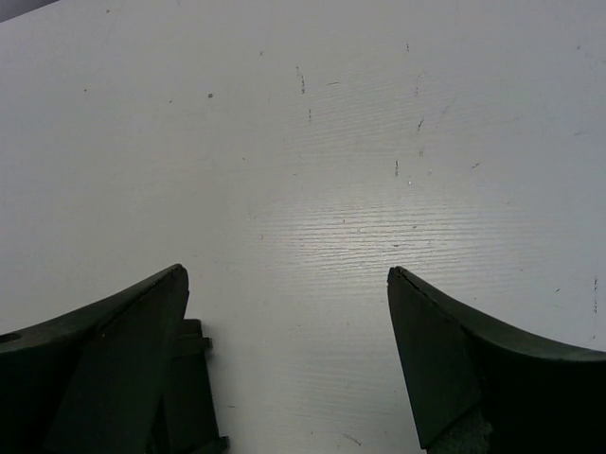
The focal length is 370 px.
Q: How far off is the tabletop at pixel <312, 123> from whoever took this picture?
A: Approximately 36.3 cm.
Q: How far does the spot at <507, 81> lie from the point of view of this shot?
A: Approximately 30.6 cm.
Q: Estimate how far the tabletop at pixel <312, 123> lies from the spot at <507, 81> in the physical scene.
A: Approximately 17.1 cm.
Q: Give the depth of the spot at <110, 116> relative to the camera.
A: Approximately 46.7 cm.
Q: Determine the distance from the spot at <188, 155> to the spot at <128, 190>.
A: Approximately 9.0 cm.
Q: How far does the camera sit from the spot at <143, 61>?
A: Approximately 46.5 cm.
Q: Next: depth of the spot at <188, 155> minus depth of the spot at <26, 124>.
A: Approximately -11.7 cm.
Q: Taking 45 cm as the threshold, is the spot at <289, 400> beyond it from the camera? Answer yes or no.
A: No.
